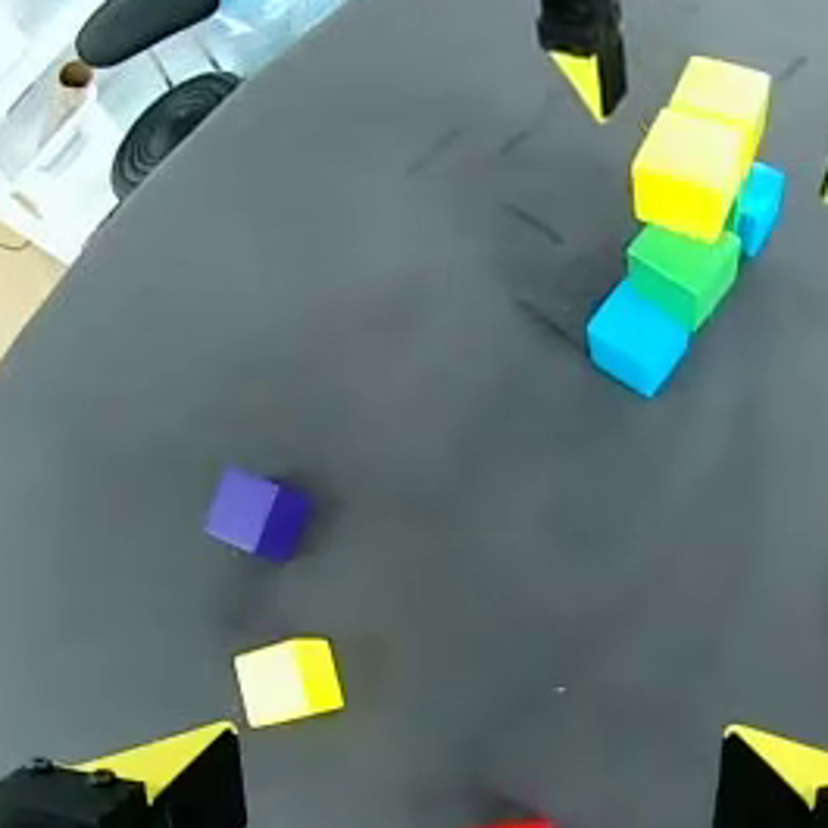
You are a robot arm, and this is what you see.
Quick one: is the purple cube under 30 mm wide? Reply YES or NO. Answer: NO
